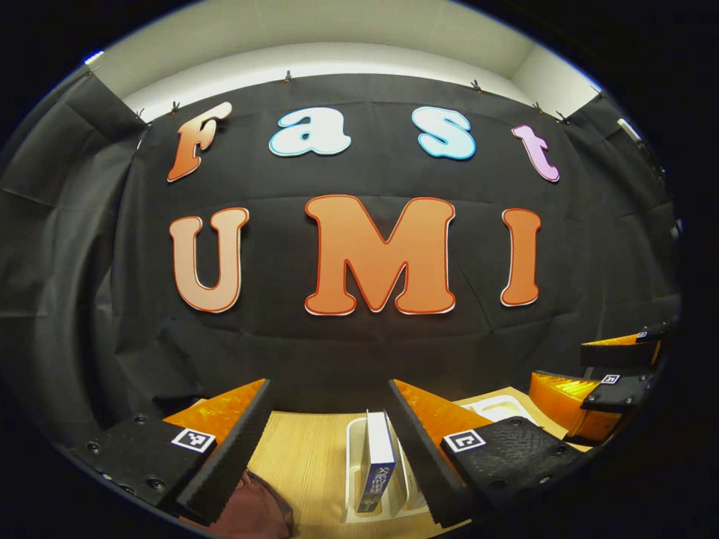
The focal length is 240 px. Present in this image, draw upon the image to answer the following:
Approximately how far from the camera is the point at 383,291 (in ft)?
1.828

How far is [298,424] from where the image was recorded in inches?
21.06

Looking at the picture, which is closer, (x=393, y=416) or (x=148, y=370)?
(x=393, y=416)

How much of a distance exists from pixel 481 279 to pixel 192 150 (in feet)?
3.192

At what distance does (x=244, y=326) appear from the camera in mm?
555

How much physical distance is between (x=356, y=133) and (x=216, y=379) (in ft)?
3.065

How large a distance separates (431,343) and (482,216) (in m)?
0.392

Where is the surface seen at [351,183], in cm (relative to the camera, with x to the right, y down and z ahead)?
(-1.4, -24.2, 56.3)

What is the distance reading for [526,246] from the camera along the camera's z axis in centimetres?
51.1

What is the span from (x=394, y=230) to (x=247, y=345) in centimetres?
50.5

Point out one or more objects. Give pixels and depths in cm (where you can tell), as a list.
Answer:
- dark red schoolbag [255, 512]
- black cloth wall [333, 352]: 55.9 cm
- white bookshelf rack [356, 480]
- wooden table [304, 457]

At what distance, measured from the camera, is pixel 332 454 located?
41.4 centimetres

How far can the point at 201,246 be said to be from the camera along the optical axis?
1.811ft

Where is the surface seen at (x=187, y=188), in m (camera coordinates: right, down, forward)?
(-0.512, -0.290, 0.553)

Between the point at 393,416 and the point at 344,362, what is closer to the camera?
the point at 393,416

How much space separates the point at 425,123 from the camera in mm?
573

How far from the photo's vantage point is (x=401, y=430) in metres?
0.097

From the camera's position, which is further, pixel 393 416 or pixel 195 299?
pixel 195 299
